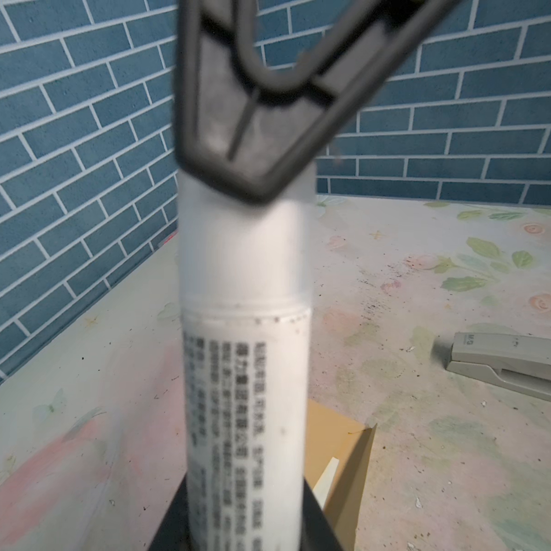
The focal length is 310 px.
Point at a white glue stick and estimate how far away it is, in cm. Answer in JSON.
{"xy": [244, 249], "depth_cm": 4.6}
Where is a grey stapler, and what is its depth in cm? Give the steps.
Position in the image: (544, 368)
Endpoints: (518, 391), (532, 337)
Apparent size = sqrt((532 - 518)^2 + (391 - 337)^2) = 56 px
Actual size ≈ 4.9 cm
Depth = focal length * actual size / apparent size = 310 * 4.9 / 56 = 27.1 cm
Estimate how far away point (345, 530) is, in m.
0.245
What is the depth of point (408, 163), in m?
0.591
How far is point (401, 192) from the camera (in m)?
0.633
